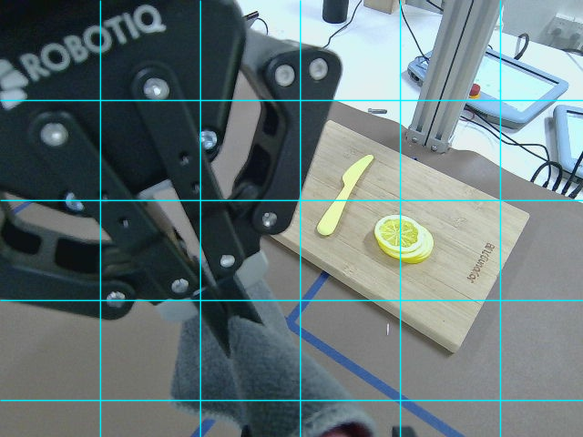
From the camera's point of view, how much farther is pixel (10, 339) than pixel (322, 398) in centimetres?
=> 31.9
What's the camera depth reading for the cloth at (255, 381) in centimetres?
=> 15.1
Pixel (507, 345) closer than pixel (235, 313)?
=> nope
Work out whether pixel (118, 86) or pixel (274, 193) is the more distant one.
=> pixel (274, 193)
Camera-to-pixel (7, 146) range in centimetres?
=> 10.3
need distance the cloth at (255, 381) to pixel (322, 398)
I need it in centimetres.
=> 2.7
